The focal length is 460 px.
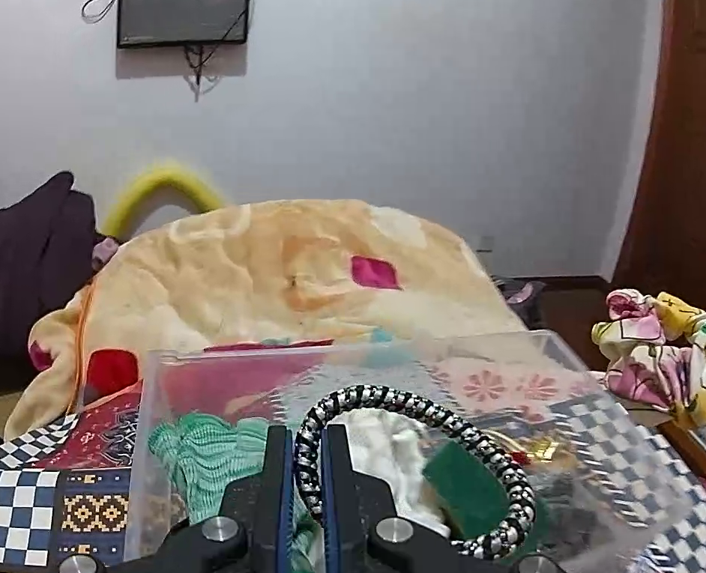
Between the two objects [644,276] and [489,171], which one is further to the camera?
[644,276]

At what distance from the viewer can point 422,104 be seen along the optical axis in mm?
1574

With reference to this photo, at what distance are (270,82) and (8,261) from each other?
102.0cm

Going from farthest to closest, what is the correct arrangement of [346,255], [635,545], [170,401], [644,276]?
[644,276] → [346,255] → [170,401] → [635,545]

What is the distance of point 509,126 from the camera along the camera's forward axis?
1723 mm

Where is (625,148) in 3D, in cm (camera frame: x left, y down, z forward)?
(-139.8, -72.1, 198.4)

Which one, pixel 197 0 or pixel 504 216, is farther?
pixel 504 216

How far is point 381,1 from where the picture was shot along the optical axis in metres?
1.353

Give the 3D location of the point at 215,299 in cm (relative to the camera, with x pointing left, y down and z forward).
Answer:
(21.1, 1.8, 68.6)

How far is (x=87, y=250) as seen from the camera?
741 mm

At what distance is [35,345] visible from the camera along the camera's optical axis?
21.13 inches

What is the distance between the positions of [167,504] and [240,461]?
0.115 feet

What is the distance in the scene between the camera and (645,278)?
1.990m

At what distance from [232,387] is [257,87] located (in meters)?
1.345

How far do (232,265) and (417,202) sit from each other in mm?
1149

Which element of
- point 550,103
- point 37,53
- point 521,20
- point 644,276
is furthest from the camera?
point 644,276

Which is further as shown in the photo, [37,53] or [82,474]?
[37,53]

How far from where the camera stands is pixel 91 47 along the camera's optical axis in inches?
44.16

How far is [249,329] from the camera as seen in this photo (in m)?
0.642

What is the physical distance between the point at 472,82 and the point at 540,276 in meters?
1.030

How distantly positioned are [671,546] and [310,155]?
1.498 metres

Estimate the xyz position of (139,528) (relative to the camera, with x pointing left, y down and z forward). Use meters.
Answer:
(0.076, 0.086, 0.136)

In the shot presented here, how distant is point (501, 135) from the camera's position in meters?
1.735
